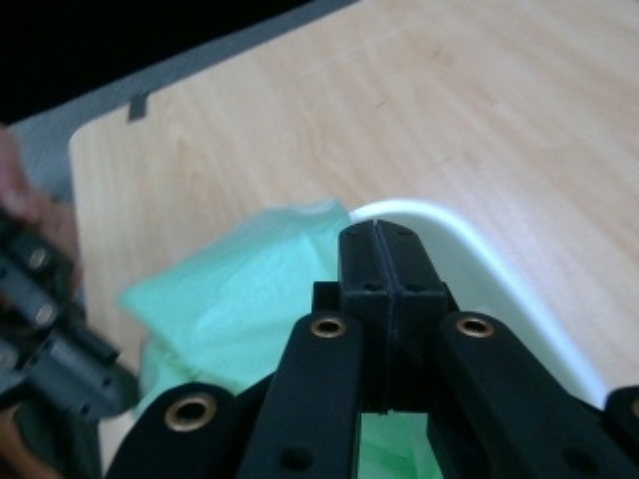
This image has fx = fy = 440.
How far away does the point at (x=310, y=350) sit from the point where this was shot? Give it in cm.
roughly 6.7cm
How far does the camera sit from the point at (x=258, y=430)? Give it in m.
roughly 0.052m
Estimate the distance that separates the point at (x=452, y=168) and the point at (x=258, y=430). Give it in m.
roughly 0.345m
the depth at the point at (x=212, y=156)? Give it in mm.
roughly 435mm
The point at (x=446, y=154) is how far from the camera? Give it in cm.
roughly 37.4cm
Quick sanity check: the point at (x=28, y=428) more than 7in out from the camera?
yes
